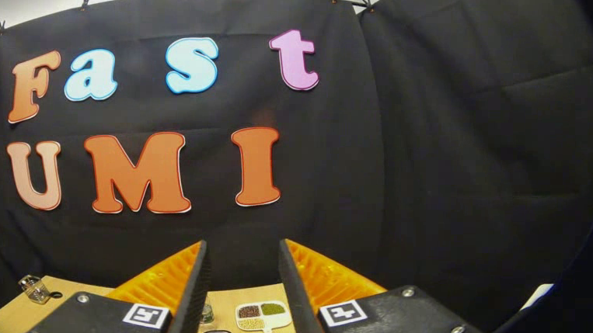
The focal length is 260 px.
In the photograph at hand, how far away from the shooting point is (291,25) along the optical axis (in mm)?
862

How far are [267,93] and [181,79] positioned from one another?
0.308m

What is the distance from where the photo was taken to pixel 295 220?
2.991 feet

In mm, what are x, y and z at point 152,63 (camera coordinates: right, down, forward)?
(-471, -389, 661)

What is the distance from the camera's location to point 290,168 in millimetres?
892

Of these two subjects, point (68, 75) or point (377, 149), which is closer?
point (68, 75)

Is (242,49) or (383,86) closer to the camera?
(242,49)

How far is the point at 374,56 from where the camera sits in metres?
0.991

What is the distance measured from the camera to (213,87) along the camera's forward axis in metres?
0.757

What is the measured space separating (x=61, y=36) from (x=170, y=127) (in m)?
0.699

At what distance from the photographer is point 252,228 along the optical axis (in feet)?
2.808

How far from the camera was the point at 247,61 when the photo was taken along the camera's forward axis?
797mm

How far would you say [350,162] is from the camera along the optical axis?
96.8cm

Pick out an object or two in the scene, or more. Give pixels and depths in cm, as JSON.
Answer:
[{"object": "wooden table", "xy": [65, 289], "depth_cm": 49.6}]

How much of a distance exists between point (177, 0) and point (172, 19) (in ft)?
0.384

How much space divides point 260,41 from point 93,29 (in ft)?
2.252

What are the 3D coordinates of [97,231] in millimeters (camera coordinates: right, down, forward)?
(-658, 292, 631)

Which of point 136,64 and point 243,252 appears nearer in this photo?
point 136,64
